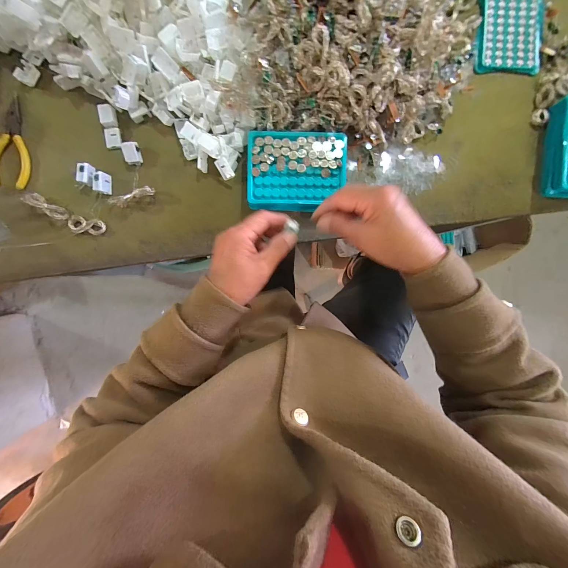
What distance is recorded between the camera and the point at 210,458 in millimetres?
186

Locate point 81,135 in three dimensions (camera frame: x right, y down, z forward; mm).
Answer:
(-279, -205, 345)

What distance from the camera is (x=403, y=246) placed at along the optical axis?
242mm

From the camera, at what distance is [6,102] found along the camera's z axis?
33.7cm

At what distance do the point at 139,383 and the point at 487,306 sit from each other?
1.137ft

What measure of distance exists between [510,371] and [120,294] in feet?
3.941

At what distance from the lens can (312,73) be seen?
304 mm

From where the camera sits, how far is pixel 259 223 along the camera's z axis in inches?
10.89

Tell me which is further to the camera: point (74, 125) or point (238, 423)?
point (74, 125)

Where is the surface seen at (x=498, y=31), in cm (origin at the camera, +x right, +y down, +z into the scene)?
(30.6, -36.0, 35.8)

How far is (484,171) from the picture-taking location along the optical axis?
0.377 meters

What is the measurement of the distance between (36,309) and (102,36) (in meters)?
1.078

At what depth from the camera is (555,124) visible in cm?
35.5

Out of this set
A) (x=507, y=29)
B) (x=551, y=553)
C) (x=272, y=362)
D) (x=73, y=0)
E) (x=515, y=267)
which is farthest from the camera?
(x=515, y=267)

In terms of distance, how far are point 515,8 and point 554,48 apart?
0.263 feet

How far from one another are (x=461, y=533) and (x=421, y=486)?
0.027 m

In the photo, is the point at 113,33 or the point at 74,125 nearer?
the point at 113,33

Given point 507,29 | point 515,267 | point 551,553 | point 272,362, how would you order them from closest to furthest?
point 551,553, point 272,362, point 507,29, point 515,267

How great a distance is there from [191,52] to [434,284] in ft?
1.285

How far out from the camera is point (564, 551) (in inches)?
5.25

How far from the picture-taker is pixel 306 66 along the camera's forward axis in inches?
11.88

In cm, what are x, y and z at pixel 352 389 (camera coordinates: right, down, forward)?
(6.1, 9.4, 22.2)

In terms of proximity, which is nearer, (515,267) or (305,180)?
(305,180)
